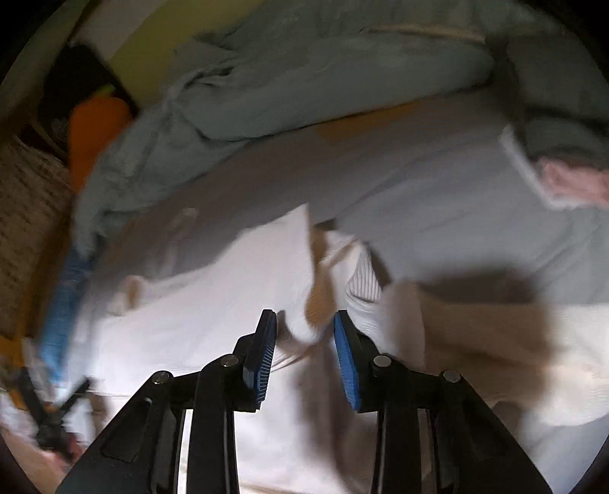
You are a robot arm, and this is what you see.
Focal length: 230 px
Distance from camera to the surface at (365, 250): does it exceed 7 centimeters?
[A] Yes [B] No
A
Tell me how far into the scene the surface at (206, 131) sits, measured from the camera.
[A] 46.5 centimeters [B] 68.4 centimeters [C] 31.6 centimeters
C
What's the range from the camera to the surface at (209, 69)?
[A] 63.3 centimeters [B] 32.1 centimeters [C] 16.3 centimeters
B
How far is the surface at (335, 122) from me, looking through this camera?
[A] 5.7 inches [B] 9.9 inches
B
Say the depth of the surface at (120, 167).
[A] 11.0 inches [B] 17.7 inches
B
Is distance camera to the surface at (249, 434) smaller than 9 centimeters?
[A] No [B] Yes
A
